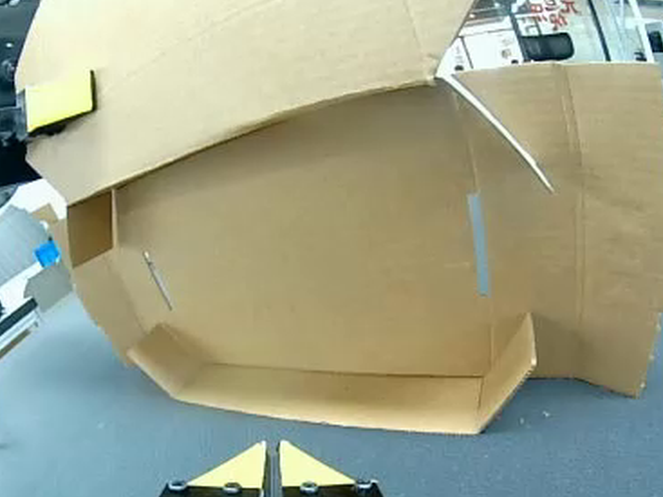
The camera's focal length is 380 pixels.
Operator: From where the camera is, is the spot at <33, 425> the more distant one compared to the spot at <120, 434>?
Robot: yes
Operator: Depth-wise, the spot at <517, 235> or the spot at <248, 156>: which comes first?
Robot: spot at <517, 235>
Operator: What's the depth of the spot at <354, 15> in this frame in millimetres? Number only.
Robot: 97
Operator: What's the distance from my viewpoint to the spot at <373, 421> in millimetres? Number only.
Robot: 164
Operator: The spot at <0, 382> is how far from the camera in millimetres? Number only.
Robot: 343
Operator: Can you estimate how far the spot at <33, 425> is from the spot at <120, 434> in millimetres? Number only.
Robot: 129
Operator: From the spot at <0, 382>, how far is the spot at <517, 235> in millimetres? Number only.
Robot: 579
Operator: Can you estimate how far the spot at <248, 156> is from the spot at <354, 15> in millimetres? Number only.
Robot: 91
